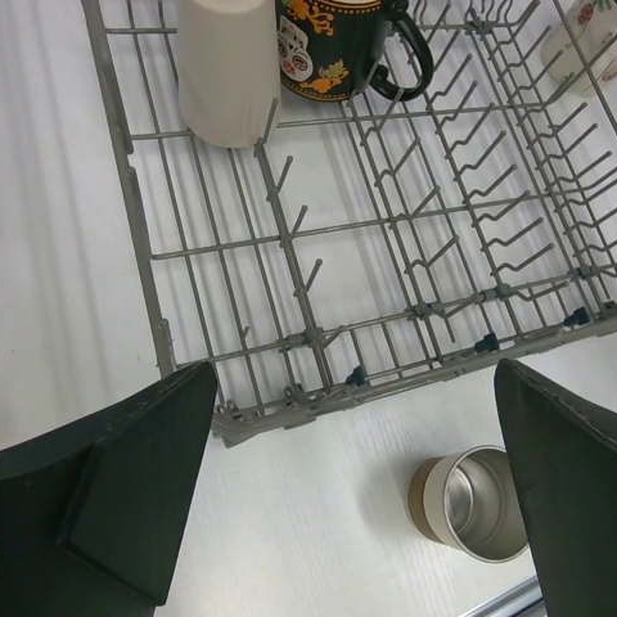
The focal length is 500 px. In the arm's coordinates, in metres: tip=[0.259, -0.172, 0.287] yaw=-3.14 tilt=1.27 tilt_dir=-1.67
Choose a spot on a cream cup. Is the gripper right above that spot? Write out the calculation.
Cream cup: at (228, 64)
Spot straight below the gripper: (252, 457)
Gap right in the picture ≈ -0.051 m
Gap up in the picture ≈ 0.249 m
Picture right, in the arm's axes = (cos(yaw), sin(yaw)) = (cos(-3.14), sin(-3.14)) = (-1.000, -0.002)
Picture up, in the arm's axes = (-sin(yaw), cos(yaw)) = (0.002, -1.000)
Move = gap right × picture right + gap up × picture up = -0.051 × (-1.000, -0.002) + 0.249 × (0.002, -1.000) = (0.051, -0.249) m
Goal = tip + move = (0.259, -0.172) + (0.051, -0.249) = (0.310, -0.421) m
Length of the move = √(0.051² + (-0.249)²) = 0.254 m
Lined up (within 0.02 m)? 0.254 ≥ 0.02, so no
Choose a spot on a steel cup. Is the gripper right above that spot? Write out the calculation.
Steel cup: at (472, 501)
Spot straight below the gripper: (252, 457)
Gap right in the picture ≈ 0.179 m
Gap up in the picture ≈ -0.032 m
Picture right, in the arm's axes = (cos(yaw), sin(yaw)) = (cos(-3.14), sin(-3.14)) = (-1.000, -0.002)
Picture up, in the arm's axes = (-sin(yaw), cos(yaw)) = (0.002, -1.000)
Move = gap right × picture right + gap up × picture up = 0.179 × (-1.000, -0.002) + (-0.032) × (0.002, -1.000) = (-0.179, 0.032) m
Goal = tip + move = (0.259, -0.172) + (-0.179, 0.032) = (0.080, -0.140) m
Length of the move = √((-0.179)² + 0.032²) = 0.182 m
Lined up (within 0.02 m)? 0.182 ≥ 0.02, so no
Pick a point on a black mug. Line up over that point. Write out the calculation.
Black mug: at (337, 45)
Spot straight below the gripper: (252, 457)
Gap right in the picture ≈ 0.030 m
Gap up in the picture ≈ 0.306 m
Picture right, in the arm's axes = (cos(yaw), sin(yaw)) = (cos(-3.14), sin(-3.14)) = (-1.000, -0.002)
Picture up, in the arm's axes = (-sin(yaw), cos(yaw)) = (0.002, -1.000)
Move = gap right × picture right + gap up × picture up = 0.030 × (-1.000, -0.002) + 0.306 × (0.002, -1.000) = (-0.029, -0.306) m
Goal = tip + move = (0.259, -0.172) + (-0.029, -0.306) = (0.230, -0.478) m
Length of the move = √((-0.029)² + (-0.306)²) = 0.307 m
Lined up before moving (within 0.02 m)? 0.307 ≥ 0.02, so no
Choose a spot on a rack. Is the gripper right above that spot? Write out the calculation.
Rack: at (420, 312)
Spot straight below the gripper: (252, 457)
Gap right in the picture ≈ 0.131 m
Gap up in the picture ≈ 0.121 m
Picture right, in the arm's axes = (cos(yaw), sin(yaw)) = (cos(-3.14), sin(-3.14)) = (-1.000, -0.002)
Picture up, in the arm's axes = (-sin(yaw), cos(yaw)) = (0.002, -1.000)
Move = gap right × picture right + gap up × picture up = 0.131 × (-1.000, -0.002) + 0.121 × (0.002, -1.000) = (-0.131, -0.121) m
Goal = tip + move = (0.259, -0.172) + (-0.131, -0.121) = (0.128, -0.293) m
Length of the move = √((-0.131)² + (-0.121)²) = 0.178 m
Lined up (within 0.02 m)? 0.178 ≥ 0.02, so no
